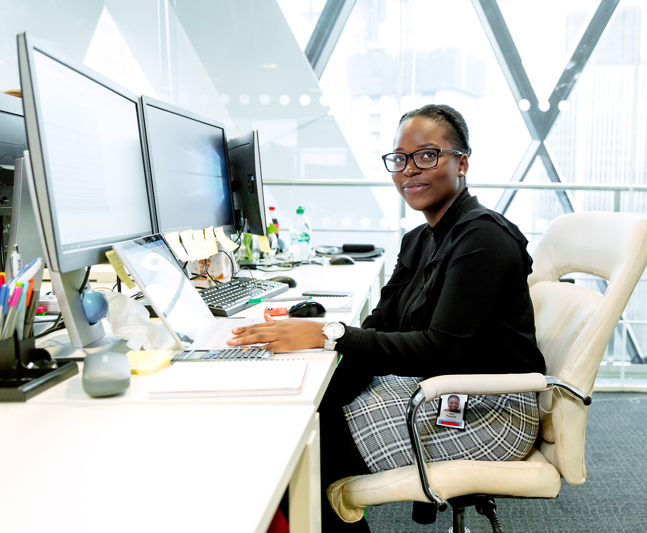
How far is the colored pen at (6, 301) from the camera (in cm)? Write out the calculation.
Opposite edges: (7, 285), (1, 312)
Actual size parallel to the image plane ≈ 4.2 cm
Apparent size = √((7 - 1)² + (312 - 285)²) = 28 px
Focal length ≈ 500 px
Distance from the camera = focal length · actual size / apparent size = 500 · 4.2 / 28 = 75.0 cm
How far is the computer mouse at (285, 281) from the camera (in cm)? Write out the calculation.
Opposite edges: (272, 277), (295, 286)
Actual size parallel to the image plane ≈ 8.6 cm
Apparent size = √((295 - 272)² + (286 - 277)²) = 25 px
Distance from the camera = focal length · actual size / apparent size = 500 · 8.6 / 25 = 172.0 cm
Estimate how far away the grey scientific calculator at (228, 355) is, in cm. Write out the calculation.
Opposite edges: (177, 354), (273, 353)
Actual size parallel to the image plane ≈ 17.5 cm
Apparent size = √((273 - 177)² + (354 - 353)²) = 96 px
Distance from the camera = focal length · actual size / apparent size = 500 · 17.5 / 96 = 91.1 cm
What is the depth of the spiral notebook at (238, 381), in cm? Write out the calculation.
Opposite edges: (153, 382), (303, 378)
Actual size parallel to the image plane ≈ 23.2 cm
Apparent size = √((303 - 153)² + (382 - 378)²) = 150 px
Distance from the camera = focal length · actual size / apparent size = 500 · 23.2 / 150 = 77.3 cm
